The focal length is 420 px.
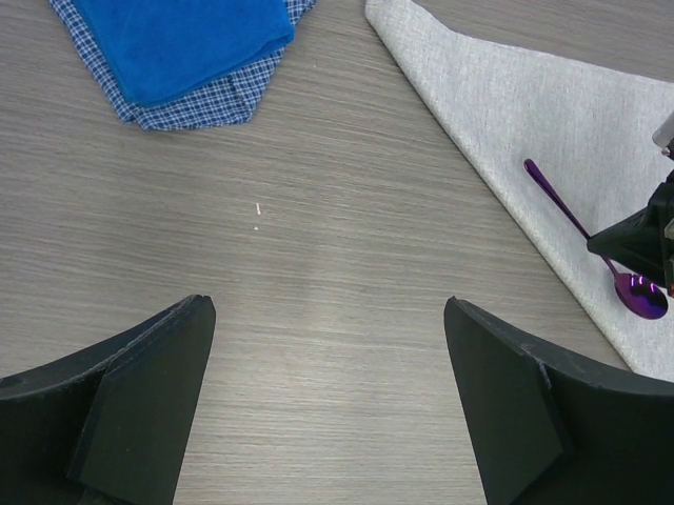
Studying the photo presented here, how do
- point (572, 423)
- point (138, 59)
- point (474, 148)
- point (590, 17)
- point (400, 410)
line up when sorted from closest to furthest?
point (572, 423), point (138, 59), point (400, 410), point (474, 148), point (590, 17)

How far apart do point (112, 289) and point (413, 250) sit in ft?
0.873

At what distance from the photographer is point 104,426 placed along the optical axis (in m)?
0.078

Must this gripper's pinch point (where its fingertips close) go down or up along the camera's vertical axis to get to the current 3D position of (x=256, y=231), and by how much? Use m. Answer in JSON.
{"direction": "up", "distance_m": 0.038}

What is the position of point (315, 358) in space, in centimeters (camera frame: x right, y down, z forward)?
(-2.0, 9.3, 37.0)

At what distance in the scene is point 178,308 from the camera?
12.5 cm

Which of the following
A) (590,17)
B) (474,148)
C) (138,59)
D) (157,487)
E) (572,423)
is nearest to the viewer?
(572,423)

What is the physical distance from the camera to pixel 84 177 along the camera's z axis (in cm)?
34.0

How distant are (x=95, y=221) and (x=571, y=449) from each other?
1.201 ft

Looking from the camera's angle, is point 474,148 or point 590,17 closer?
point 474,148

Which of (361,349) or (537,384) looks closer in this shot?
(537,384)

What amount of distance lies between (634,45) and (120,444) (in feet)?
1.987

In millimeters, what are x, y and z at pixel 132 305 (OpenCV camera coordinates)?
(-171, 42, 341)

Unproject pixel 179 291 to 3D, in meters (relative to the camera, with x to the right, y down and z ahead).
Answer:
(-0.134, 0.032, 0.350)

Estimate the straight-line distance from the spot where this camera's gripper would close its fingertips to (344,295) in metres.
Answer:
0.230

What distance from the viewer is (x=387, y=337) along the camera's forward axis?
38.4cm

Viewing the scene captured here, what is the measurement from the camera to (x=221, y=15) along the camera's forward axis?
335 mm

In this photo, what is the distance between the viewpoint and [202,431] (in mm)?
346

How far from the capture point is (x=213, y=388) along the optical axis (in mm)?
350

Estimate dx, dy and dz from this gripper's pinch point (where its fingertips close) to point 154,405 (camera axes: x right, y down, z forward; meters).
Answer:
(-0.041, 0.018, -0.050)

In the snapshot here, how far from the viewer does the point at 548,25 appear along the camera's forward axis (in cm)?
44.3

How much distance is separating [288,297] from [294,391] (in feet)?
0.274

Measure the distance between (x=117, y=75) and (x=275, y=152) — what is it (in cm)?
13.8

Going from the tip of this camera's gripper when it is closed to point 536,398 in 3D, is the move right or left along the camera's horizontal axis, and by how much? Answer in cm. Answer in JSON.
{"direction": "right", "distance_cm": 4.3}

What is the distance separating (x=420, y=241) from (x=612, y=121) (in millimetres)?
265

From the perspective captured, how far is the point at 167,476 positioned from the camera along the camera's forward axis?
0.108 meters

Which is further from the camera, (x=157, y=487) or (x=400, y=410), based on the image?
(x=400, y=410)
